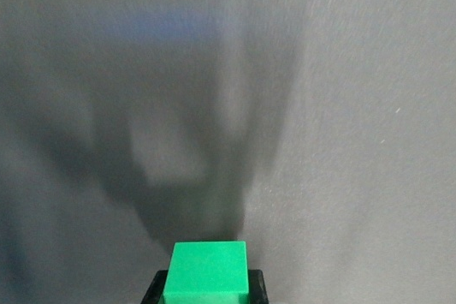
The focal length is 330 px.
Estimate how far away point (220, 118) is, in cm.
14.8
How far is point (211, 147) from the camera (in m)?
0.15
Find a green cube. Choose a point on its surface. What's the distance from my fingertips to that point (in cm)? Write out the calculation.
Where the fingertips would meet: pixel (210, 303), depth ≈ 16.4 cm
Green cube: pixel (207, 293), depth ≈ 13.0 cm
Ahead = object depth - fingertip depth = 13.0 - 16.4 = -3.4 cm
Right of the fingertips ≈ 0.1 cm
Down from the fingertips ≈ -1.7 cm
Straight-line distance = √(ahead² + right² + down²) = √((-3.4)² + 0.1² + (-1.7)²) = 3.8 cm
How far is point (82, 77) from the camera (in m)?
0.14
